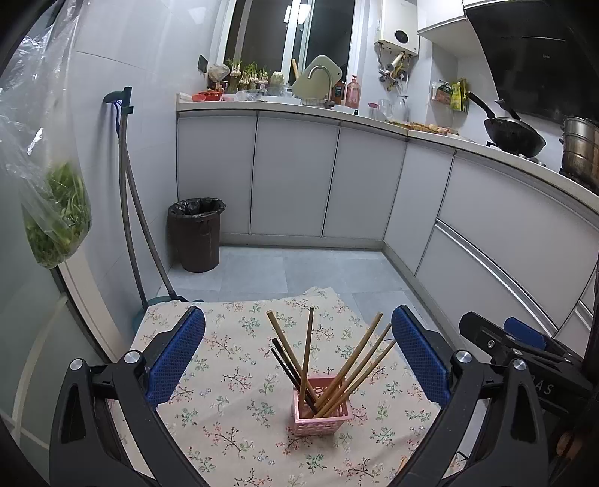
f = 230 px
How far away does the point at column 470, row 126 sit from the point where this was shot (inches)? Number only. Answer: 42.5
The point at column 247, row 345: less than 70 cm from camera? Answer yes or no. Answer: yes
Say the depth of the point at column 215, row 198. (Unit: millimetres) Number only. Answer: 1064
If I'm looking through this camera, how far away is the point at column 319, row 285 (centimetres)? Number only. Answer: 107.8
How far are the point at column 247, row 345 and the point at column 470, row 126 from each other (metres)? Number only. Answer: 1.737
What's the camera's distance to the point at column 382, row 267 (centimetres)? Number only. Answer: 127.2
